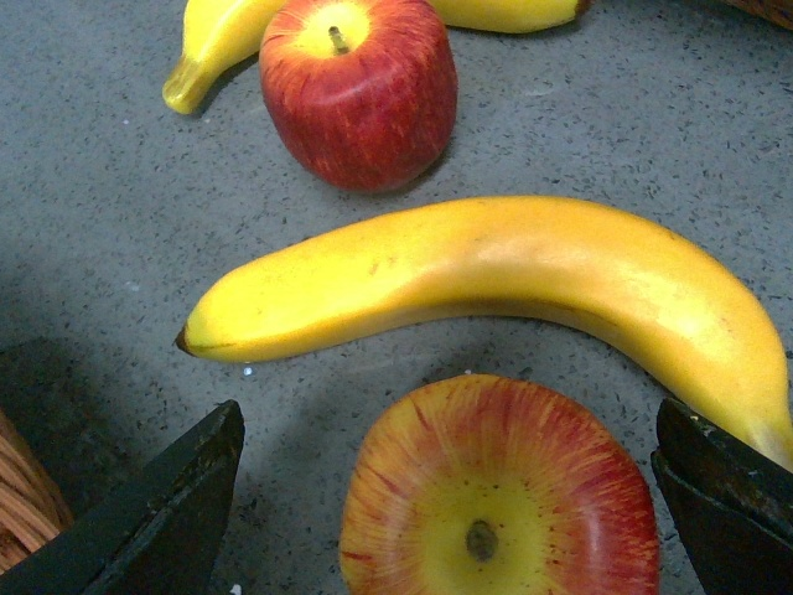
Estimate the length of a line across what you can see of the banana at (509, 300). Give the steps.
Physical span ≈ 15.3 cm
Endpoints: (268, 255), (783, 353)
Apparent span = √((783 − 268)² + (353 − 255)²) = 524 px
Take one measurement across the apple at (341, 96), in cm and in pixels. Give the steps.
Physical span ≈ 6.5 cm
Endpoints: (263, 96), (456, 96)
Apparent span = 456 − 263 = 193 px
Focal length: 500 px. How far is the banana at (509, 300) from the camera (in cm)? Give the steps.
Depth = focal length × physical span ÷ apparent span = 500 × 15.3 ÷ 524 = 14.6 cm
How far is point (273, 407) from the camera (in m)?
0.18
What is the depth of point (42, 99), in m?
0.27
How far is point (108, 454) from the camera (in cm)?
18.0
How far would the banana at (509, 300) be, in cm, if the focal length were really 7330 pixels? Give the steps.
Depth = focal length × physical span ÷ apparent span = 7330 × 15.3 ÷ 524 = 214.0 cm
